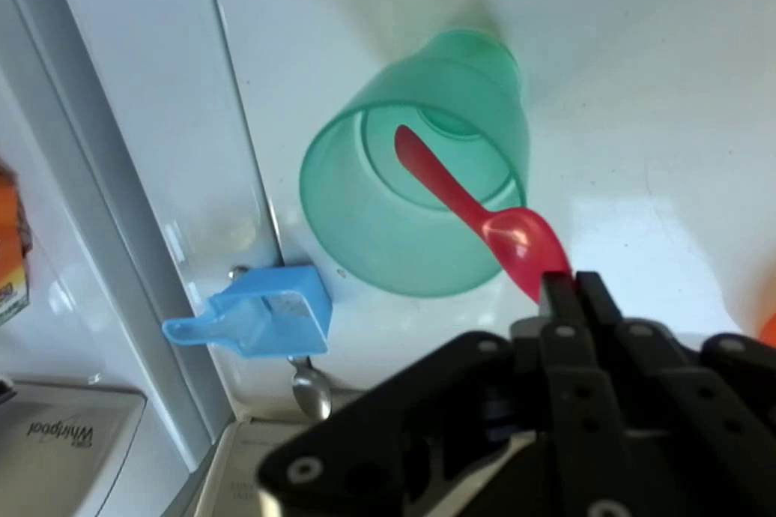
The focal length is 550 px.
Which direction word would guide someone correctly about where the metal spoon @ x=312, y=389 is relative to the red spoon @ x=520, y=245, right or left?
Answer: Left.
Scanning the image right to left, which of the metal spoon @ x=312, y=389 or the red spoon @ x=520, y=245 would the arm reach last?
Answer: The metal spoon.
